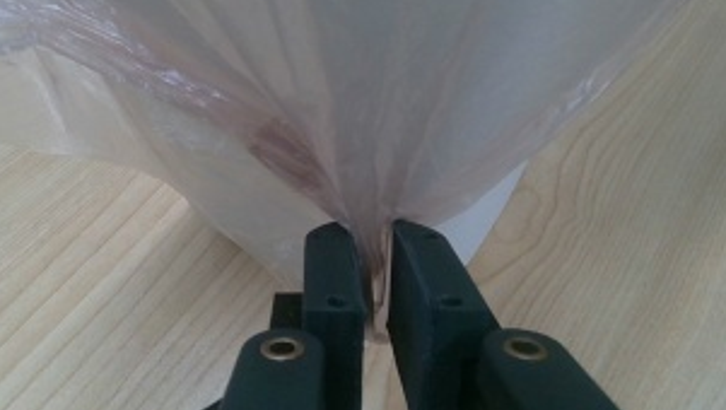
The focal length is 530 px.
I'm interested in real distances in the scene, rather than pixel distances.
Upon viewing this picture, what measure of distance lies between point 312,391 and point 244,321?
0.11 m

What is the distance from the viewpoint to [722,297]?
0.17 meters

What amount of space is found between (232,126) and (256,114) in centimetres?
1.1

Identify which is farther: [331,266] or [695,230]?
[695,230]

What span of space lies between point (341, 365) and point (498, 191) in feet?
0.41

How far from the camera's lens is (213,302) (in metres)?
0.17

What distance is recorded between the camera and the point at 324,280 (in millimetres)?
84

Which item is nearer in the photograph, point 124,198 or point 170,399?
point 170,399

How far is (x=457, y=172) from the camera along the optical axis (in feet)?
0.42

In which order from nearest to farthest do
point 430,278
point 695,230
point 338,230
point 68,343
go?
point 430,278
point 338,230
point 68,343
point 695,230

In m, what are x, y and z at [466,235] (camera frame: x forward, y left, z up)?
(0.178, -0.034, -0.010)

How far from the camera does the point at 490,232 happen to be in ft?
0.61

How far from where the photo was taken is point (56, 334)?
166mm

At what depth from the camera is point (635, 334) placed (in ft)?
0.54

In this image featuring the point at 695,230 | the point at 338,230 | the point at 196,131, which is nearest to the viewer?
the point at 338,230

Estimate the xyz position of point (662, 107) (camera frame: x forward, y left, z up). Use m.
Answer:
(0.216, -0.115, 0.038)

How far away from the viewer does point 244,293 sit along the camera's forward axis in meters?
0.17

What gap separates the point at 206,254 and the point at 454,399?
0.411 ft

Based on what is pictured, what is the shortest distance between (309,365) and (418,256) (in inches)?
1.34

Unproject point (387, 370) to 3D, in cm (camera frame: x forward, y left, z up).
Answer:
(15.9, -0.7, -5.1)

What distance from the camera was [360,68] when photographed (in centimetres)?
11.0

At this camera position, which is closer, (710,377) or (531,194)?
(710,377)

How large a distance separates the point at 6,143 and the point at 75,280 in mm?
80
